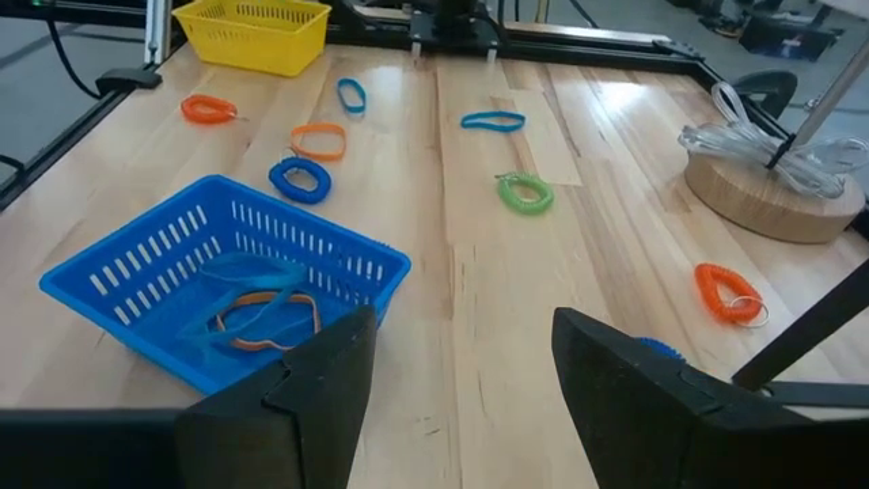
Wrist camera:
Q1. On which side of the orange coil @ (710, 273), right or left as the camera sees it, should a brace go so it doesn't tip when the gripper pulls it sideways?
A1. left

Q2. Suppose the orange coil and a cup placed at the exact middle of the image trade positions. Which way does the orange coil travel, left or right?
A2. left

